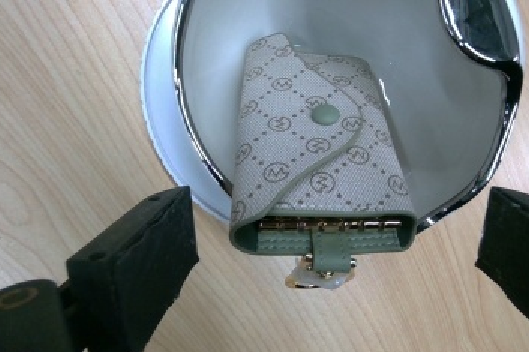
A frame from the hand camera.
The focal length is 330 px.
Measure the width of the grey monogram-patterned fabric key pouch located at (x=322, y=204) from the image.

About 5.9 cm.

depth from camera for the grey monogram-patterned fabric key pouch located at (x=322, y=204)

About 10.5 cm.

